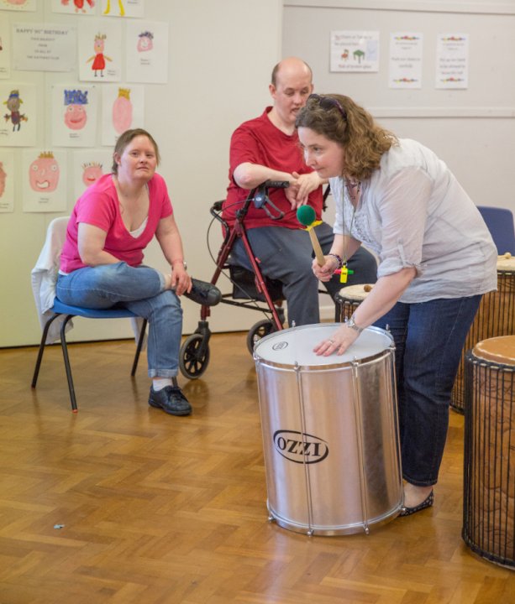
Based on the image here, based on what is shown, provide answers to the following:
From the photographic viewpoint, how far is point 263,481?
2955mm

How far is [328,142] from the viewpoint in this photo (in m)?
2.36

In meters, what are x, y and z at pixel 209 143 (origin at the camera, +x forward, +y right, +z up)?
(4.73, -0.25, 0.83)

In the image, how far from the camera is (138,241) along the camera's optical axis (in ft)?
12.4

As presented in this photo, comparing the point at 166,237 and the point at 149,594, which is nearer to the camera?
the point at 149,594

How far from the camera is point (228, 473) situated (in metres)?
3.02

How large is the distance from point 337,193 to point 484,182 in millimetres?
3174

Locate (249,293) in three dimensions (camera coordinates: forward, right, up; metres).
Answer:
(4.11, -0.04, 0.04)

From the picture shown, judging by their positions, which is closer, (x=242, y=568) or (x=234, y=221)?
(x=242, y=568)

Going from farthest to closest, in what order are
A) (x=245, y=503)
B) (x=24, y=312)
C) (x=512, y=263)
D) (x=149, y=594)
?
(x=24, y=312) → (x=512, y=263) → (x=245, y=503) → (x=149, y=594)

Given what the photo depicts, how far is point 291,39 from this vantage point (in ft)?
16.6

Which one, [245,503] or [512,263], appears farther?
[512,263]

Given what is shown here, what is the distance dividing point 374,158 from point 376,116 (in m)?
3.02

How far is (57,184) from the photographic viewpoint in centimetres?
455

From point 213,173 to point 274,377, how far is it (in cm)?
247

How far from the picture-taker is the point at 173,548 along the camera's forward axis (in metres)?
2.46

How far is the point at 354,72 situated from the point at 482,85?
812 millimetres

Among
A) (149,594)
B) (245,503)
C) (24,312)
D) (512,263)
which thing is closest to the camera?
(149,594)

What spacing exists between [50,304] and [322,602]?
2.08m

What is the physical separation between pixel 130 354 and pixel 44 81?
55.7 inches

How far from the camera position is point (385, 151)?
2.37 m

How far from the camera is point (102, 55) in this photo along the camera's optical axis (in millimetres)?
4492

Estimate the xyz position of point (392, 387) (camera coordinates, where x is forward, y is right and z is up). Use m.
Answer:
(2.54, 0.38, -0.24)
